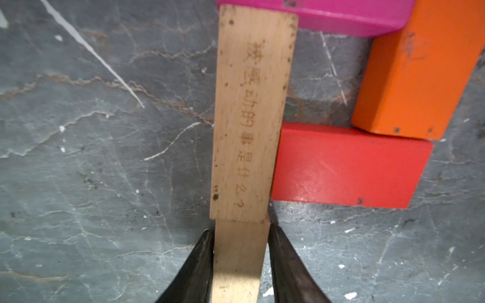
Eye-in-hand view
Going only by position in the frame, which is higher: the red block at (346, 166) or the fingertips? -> The red block at (346, 166).
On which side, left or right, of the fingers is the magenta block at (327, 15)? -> Right.
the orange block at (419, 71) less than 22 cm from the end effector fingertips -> Yes.
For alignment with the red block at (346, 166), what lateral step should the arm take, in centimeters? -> Right: 4.1 cm.
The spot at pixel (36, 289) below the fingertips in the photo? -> Yes.
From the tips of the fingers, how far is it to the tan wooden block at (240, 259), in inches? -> Roughly 0.6 in.
